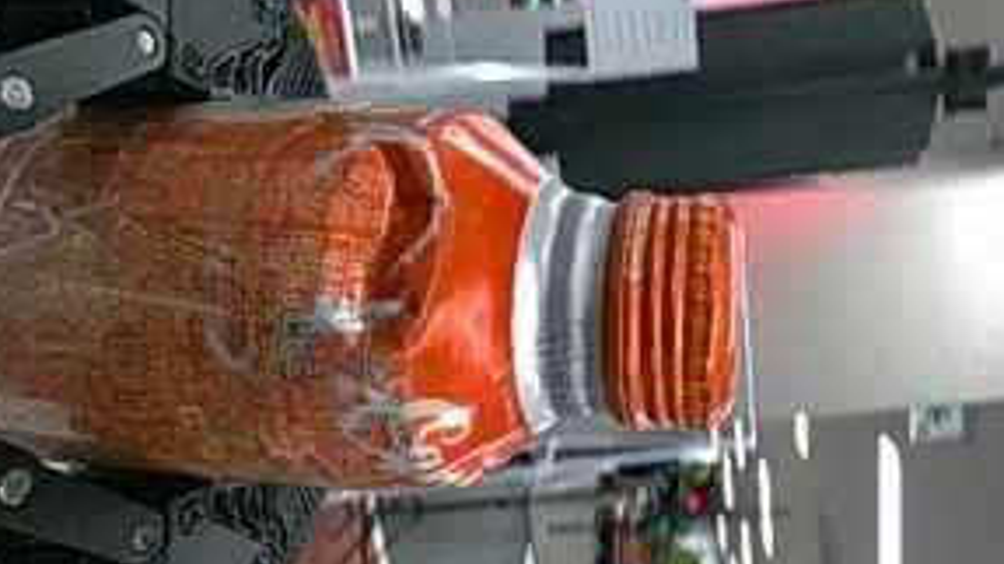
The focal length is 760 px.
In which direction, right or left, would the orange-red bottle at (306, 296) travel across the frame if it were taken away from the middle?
Left.
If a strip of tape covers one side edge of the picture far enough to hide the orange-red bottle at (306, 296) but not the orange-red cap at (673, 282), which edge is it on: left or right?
Left.
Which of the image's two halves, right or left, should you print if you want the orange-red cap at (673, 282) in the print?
Right.
